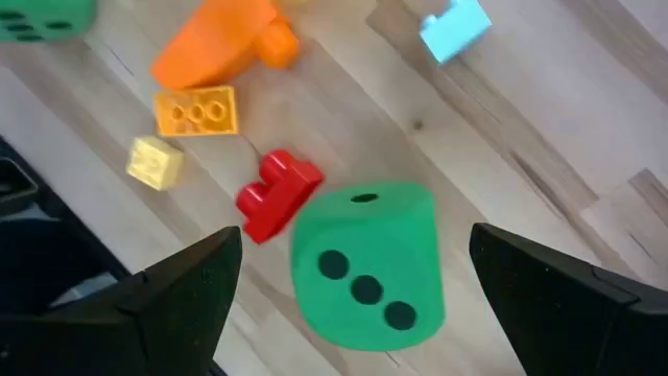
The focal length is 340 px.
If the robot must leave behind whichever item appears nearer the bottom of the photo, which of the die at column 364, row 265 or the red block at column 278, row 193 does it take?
the red block

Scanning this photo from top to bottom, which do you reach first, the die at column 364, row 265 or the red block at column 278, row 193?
the red block

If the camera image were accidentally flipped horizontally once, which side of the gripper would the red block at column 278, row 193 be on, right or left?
right

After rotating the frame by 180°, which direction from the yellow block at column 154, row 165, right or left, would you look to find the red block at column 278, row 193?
left

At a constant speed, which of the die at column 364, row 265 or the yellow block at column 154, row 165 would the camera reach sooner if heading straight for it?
the die

